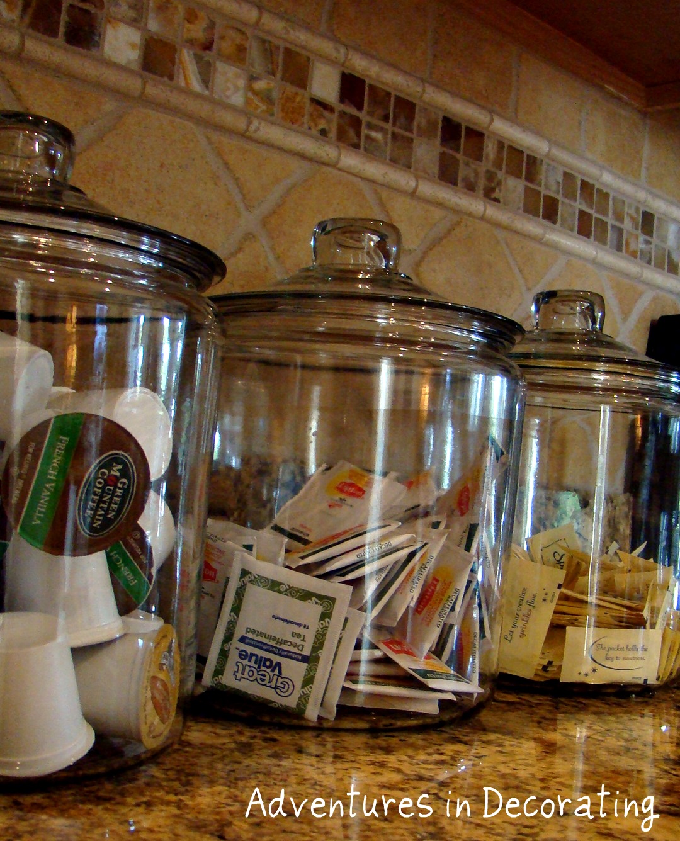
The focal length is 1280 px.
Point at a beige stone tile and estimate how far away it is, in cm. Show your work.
Pixel: (158, 177)
Edge pixels: (96, 142), (235, 221)
Apparent span = √((235 - 96)² + (221 - 142)²) = 160 px
Actual span ≈ 8.8 cm
Distance = focal length × actual span / apparent span = 1280 × 8.8 / 160 = 70.4 cm
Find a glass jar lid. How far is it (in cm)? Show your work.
Pixel: (366, 296)
Edge pixels: (212, 298), (522, 329)
Apparent span = √((522 - 212)² + (329 - 298)²) = 312 px
Actual span ≈ 15.0 cm
Distance = focal length × actual span / apparent span = 1280 × 15.0 / 312 = 61.5 cm
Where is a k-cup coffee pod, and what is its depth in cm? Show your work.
Pixel: (129, 416)
Edge pixels: (54, 395), (172, 442)
Apparent span = √((172 - 54)² + (442 - 395)²) = 127 px
Actual span ≈ 5.3 cm
Distance = focal length × actual span / apparent span = 1280 × 5.3 / 127 = 53.4 cm
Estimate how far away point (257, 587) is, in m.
0.580
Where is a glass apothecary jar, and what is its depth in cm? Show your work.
Pixel: (356, 496)
Edge pixels: (344, 723), (377, 223)
Apparent span = √((377 - 344)² + (723 - 223)²) = 501 px
Actual span ≈ 24.4 cm
Distance = focal length × actual span / apparent span = 1280 × 24.4 / 501 = 62.3 cm
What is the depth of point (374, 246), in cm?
66.1
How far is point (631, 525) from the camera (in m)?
0.735
